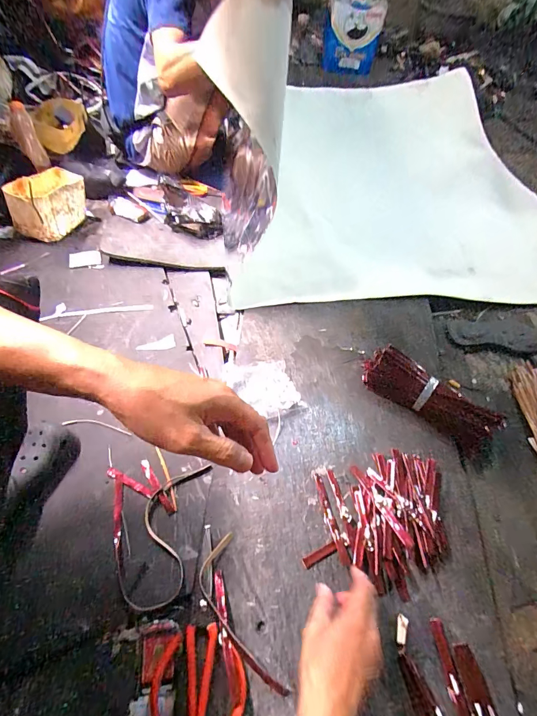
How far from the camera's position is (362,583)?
0.44 m

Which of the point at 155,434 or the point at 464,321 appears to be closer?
the point at 155,434

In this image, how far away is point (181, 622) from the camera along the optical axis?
49.1 centimetres

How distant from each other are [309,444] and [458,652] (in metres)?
0.33

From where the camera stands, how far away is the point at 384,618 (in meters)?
0.49

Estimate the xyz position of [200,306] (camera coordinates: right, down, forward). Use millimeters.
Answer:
(-159, -119, 831)

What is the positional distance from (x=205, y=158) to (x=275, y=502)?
44.96 inches

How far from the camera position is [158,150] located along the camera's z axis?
1.02 metres

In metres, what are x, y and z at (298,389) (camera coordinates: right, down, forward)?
(0.058, 0.061, 0.697)

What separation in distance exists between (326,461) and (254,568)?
20.0 centimetres

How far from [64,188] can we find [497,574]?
113.7 cm

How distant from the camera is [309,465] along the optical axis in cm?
61.1

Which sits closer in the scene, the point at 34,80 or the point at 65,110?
the point at 65,110

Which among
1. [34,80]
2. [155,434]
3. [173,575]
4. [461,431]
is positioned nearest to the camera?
[155,434]

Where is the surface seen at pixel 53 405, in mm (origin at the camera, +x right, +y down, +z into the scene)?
(-372, 83, 615)

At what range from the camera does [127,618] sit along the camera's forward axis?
48.9 cm

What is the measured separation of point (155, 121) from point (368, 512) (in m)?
1.07

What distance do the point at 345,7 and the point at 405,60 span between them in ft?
1.73

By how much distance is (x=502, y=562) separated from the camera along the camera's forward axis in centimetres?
54.2

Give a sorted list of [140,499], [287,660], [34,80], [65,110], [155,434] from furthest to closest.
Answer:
[34,80] → [65,110] → [140,499] → [287,660] → [155,434]

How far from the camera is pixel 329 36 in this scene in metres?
1.68

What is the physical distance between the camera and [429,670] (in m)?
0.46

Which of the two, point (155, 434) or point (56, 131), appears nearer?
point (155, 434)
